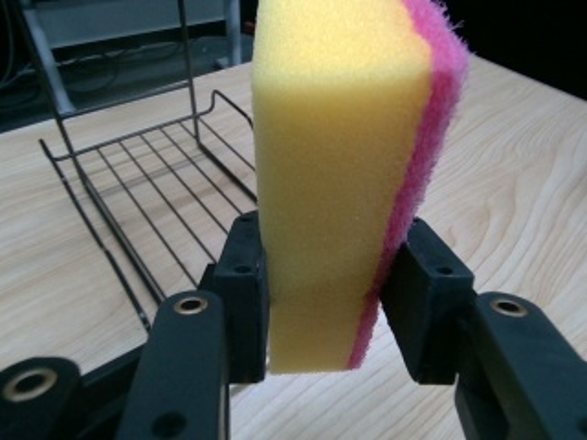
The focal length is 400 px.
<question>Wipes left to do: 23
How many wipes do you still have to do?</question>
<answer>23 wipes</answer>
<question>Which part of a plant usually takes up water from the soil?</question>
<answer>The roots</answer>
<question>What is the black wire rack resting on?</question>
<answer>The wire rack is resting on a light wood-grain surface.</answer>
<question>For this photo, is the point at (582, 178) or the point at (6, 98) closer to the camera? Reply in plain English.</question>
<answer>From the camera's viewpoint, the closer of the point at (582, 178) and the point at (6, 98) is the point at (582, 178).</answer>
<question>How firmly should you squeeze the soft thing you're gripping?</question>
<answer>Gently, just enough to hold it.</answer>
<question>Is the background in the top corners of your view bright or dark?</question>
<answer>The background in the top corners is mostly dark.</answer>
